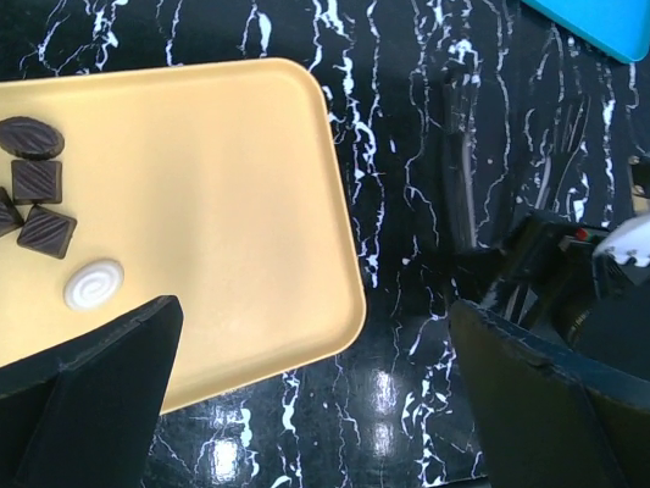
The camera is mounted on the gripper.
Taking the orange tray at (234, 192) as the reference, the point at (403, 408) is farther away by 62 mm.
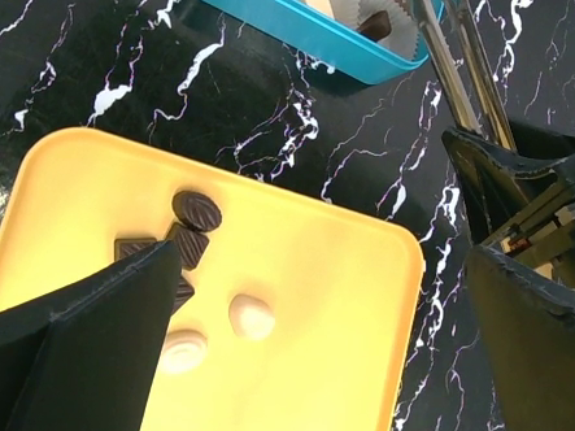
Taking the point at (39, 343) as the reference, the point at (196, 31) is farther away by 280 mm.
